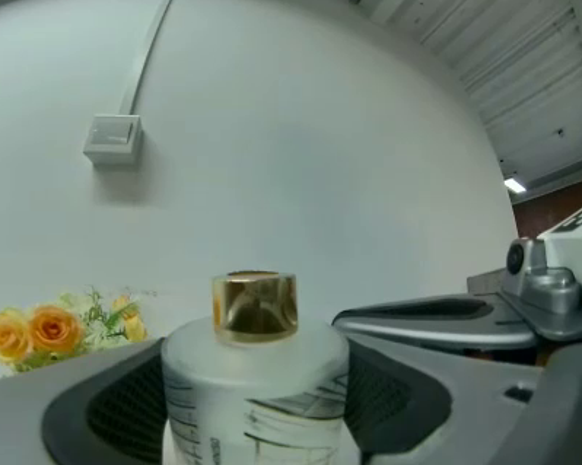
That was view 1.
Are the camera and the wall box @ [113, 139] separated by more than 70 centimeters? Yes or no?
No
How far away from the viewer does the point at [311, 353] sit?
7.1 centimeters
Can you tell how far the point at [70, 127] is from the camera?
27.6 centimeters
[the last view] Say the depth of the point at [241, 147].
41.3 centimeters
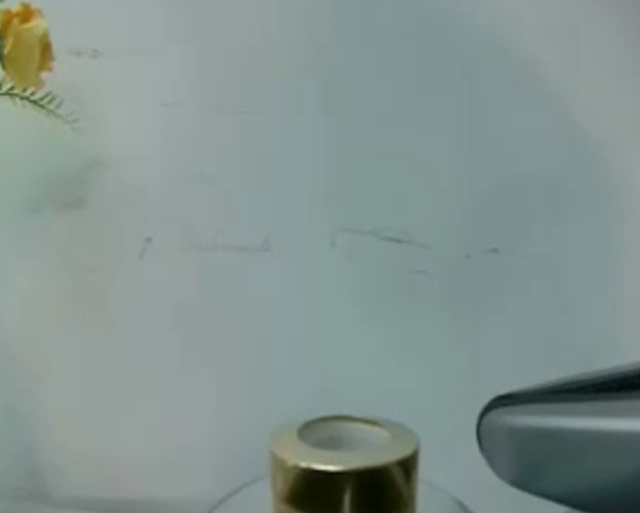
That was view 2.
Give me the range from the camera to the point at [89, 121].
21.8 centimeters
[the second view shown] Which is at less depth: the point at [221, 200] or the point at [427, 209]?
The point at [221, 200]
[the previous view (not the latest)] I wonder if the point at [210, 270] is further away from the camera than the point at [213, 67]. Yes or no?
No
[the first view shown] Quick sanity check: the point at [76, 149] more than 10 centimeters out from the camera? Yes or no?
Yes
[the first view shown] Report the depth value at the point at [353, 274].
44.8 centimeters
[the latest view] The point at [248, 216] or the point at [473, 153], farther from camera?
The point at [473, 153]
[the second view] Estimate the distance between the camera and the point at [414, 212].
28.0 centimeters
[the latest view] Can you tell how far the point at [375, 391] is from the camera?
24.5 centimeters
